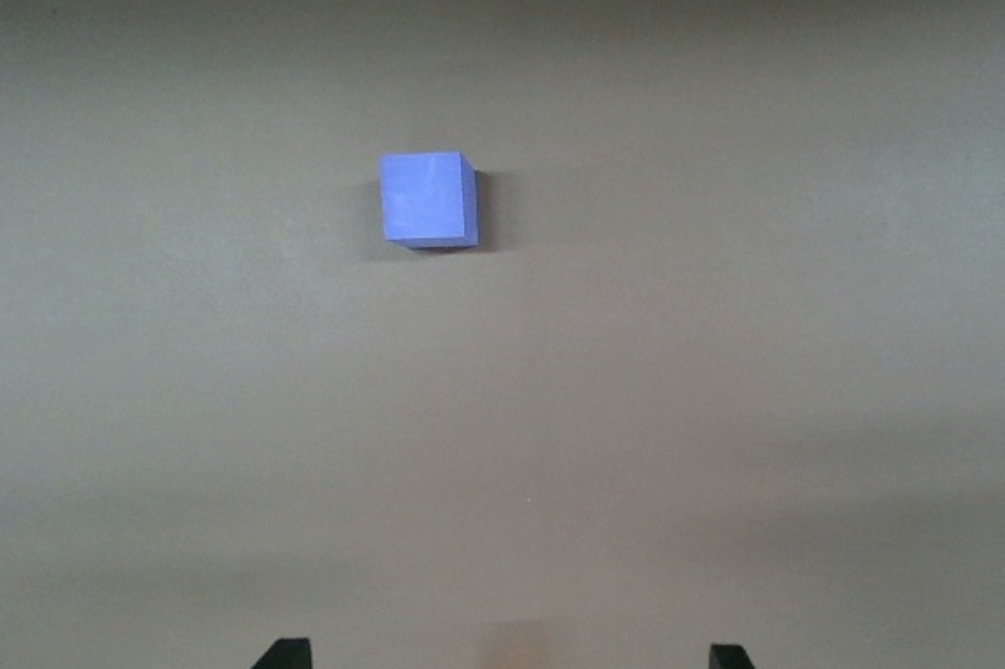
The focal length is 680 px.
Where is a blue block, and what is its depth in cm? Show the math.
Location: (426, 186)
Endpoints: (427, 154), (431, 248)
Span in pixels = √((431 − 427)² + (248 − 154)²) = 94 px
Physical span ≈ 6.6 cm
Distance = focal length × physical span / span in pixels = 680 × 6.6 / 94 = 47.7 cm
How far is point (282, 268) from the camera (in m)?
0.555
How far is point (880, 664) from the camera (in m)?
0.581
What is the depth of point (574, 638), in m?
0.589
